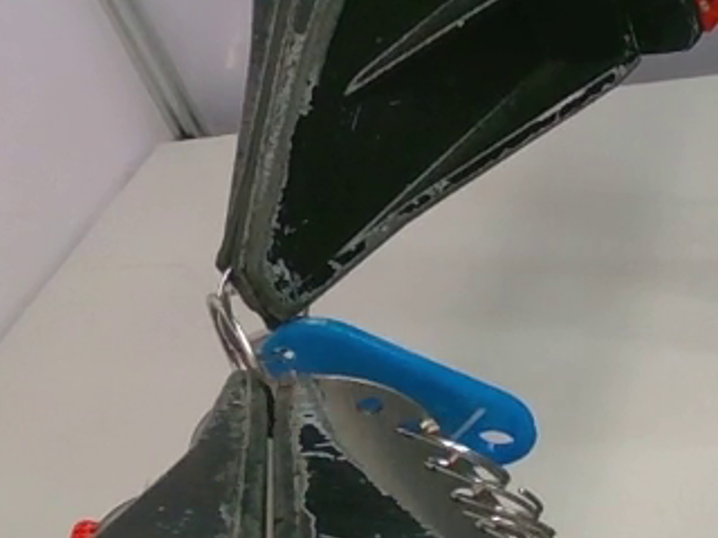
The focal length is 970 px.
Please report the distance between the lens and point column 680, row 119. Round it. Tell me briefly.

81 cm from the camera.

how far away is point column 654, row 155 from the camera in this shot
Round it. Answer in a sentence.

That's 78 cm.

From point column 548, row 236, how far is point column 654, row 155? Round it. Tell me briefly.

About 11 cm apart.

Find the depth of point column 548, row 373. Round it. Tell me briefly.

Roughly 64 cm from the viewpoint.

What's the z-distance of point column 288, row 189 from the camera? Round it. Tell me briefly.

15 cm or so.

Between point column 548, row 236 and point column 81, row 45, what's closest to the camera? Answer in a sentence.

Point column 548, row 236 is closer to the camera.

How far from the camera would you say point column 88, row 72 is? Round it. Answer in a sentence.

That's 105 cm.

